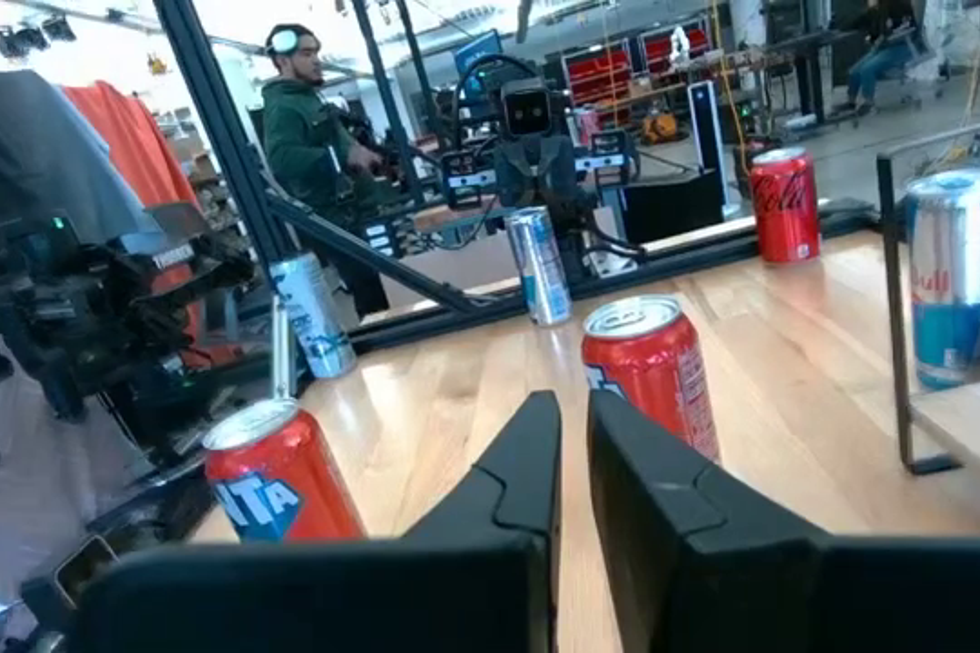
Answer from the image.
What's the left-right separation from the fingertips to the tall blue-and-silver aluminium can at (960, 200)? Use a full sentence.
The horizontal offset in the image from the tool tip to the tall blue-and-silver aluminium can at (960, 200) is 0.207 m to the right.
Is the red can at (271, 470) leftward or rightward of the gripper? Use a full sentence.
To bring the tool in line with the red can at (271, 470), nudge it left.
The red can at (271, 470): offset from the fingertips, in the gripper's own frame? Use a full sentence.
The TCP reaches the red can at (271, 470) after a tool-frame translation of 0.140 m to the left, 0.125 m down and 0.169 m forward.
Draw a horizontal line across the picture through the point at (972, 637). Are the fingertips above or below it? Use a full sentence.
In the picture, the fingertips are above the point at (972, 637).
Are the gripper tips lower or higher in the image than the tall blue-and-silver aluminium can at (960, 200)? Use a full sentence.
The gripper tips are lower in the image.
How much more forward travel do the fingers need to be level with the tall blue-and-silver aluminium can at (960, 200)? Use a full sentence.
To be level with the tall blue-and-silver aluminium can at (960, 200), the gripper must still advance 0.192 m.
